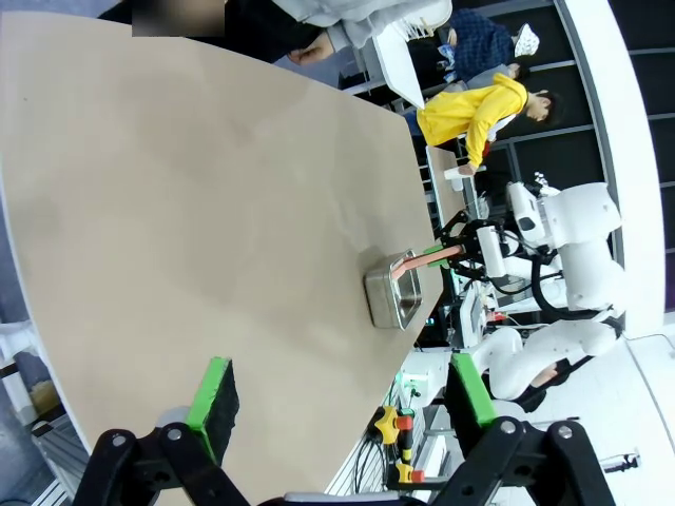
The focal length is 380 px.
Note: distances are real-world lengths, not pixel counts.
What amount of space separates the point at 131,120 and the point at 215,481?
314 mm

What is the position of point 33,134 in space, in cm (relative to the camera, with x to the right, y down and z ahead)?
(-22.0, -9.0, 20.5)

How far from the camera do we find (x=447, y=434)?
1358 millimetres

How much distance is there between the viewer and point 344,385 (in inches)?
22.04

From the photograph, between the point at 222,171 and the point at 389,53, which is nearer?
the point at 222,171

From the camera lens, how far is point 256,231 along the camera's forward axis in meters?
0.43

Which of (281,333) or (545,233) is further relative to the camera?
(545,233)

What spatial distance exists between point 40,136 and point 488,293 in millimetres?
3145

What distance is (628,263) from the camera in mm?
3302

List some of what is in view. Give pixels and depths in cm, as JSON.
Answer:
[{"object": "small steel pan", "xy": [394, 297], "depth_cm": 65.2}, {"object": "tan table", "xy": [190, 231], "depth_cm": 34.3}]

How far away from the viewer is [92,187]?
0.25 m

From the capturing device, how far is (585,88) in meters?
3.38

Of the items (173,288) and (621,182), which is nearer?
(173,288)

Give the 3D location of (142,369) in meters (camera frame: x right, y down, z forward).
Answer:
(-0.155, 0.089, 0.272)

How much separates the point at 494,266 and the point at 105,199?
0.49 m

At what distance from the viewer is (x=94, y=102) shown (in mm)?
255

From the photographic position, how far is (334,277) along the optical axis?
0.58 m

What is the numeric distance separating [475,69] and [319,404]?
9.202ft
